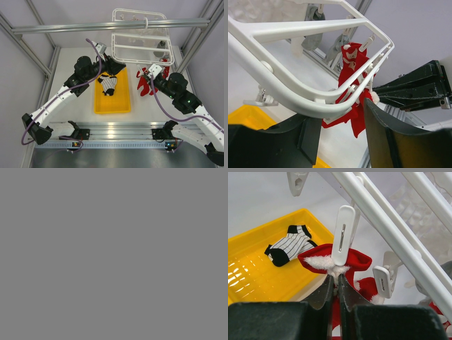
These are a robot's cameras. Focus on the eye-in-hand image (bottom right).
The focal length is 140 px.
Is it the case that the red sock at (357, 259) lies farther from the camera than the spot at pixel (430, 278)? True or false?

true

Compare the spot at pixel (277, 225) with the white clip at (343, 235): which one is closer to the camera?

the white clip at (343, 235)

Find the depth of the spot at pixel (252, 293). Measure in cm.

39.3 centimetres

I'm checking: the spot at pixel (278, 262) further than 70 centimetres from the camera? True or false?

false

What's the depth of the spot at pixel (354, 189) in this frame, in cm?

10.3 centimetres

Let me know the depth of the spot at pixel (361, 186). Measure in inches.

4.0 inches

